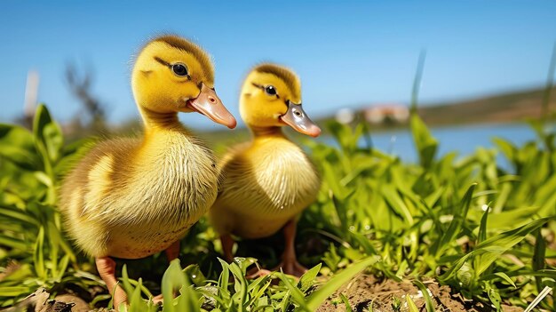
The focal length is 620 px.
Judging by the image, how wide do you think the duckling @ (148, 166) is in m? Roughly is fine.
0.07 m
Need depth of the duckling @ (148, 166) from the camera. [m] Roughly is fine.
0.32 m
